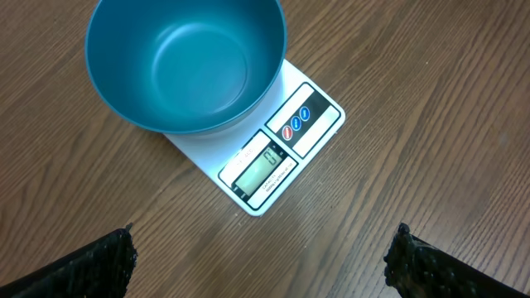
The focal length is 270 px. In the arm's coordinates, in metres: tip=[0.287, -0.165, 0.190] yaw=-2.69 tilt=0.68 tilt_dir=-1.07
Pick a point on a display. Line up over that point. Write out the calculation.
Display: at (267, 161)
Where the gripper would land: (271, 222)
Gap right in the image ≈ -0.004 m
Gap up in the image ≈ 0.063 m
Image right, in the arm's axes = (cos(yaw), sin(yaw)) = (cos(-2.69), sin(-2.69)) = (-0.900, -0.436)
Image up, in the arm's axes = (-sin(yaw), cos(yaw)) = (0.436, -0.900)
Move = gap right × image right + gap up × image up = -0.004 × (-0.900, -0.436) + 0.063 × (0.436, -0.900) = (0.031, -0.055) m
Goal = tip + move = (0.287, -0.165) + (0.031, -0.055) = (0.318, -0.220) m
Distance to move = √(0.031² + (-0.055)²) = 0.063 m
Lined up to begin with (within 0.02 m)? 0.063 ≥ 0.02, so no
